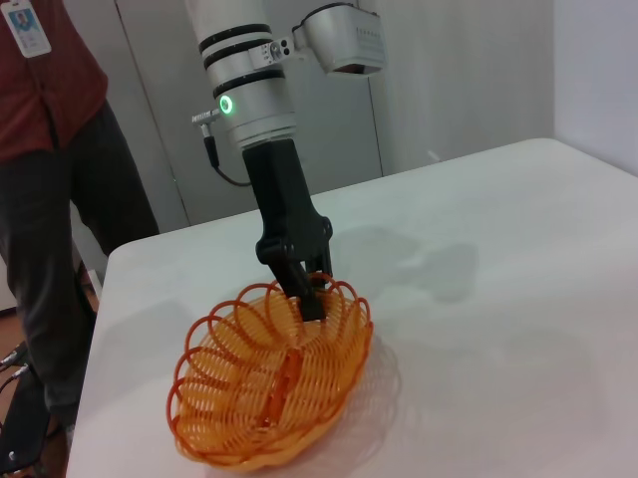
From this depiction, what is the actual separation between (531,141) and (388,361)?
1.633 ft

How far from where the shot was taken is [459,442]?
398 millimetres

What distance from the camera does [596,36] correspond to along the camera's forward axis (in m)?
0.710

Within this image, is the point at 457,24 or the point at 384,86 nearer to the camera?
the point at 457,24

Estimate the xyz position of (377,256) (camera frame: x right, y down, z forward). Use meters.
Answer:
(0.054, 0.016, 0.628)

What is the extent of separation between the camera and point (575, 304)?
1.673 feet

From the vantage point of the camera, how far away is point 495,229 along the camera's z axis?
64.1 centimetres

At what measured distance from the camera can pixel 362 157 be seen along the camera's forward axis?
2.104m

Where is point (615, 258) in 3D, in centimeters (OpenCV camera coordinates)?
(26.6, 1.6, 56.1)

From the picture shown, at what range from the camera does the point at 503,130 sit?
1155 mm

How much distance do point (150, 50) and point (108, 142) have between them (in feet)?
2.057

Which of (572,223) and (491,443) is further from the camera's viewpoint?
(572,223)

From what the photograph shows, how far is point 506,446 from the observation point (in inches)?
15.36

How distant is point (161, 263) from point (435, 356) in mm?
354

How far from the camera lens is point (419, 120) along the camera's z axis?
1.582 metres

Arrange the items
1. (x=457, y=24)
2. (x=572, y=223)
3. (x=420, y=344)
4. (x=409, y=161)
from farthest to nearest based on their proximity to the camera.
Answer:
(x=409, y=161), (x=457, y=24), (x=572, y=223), (x=420, y=344)

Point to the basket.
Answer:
[274,383]

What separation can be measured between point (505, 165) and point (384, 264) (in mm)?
278
